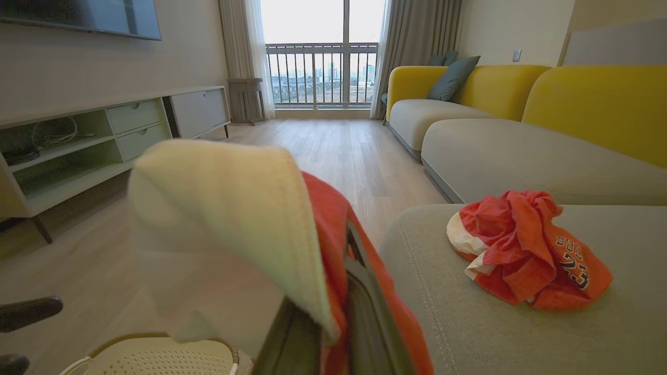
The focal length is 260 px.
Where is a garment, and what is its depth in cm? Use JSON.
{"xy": [533, 266], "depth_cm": 29.3}
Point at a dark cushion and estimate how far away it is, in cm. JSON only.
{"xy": [450, 82], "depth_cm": 240.2}
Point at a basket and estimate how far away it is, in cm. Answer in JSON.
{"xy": [137, 354], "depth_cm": 51.0}
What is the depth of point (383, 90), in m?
3.662
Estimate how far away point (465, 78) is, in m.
2.332
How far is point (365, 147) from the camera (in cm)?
235.4
